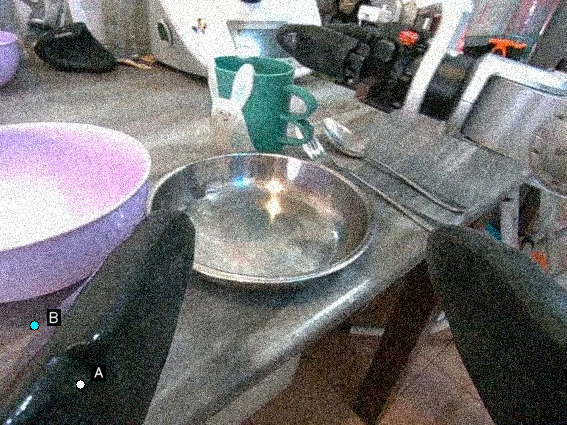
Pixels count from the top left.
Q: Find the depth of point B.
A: 185 millimeters
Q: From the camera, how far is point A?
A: 52 millimeters
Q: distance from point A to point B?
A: 170 millimeters
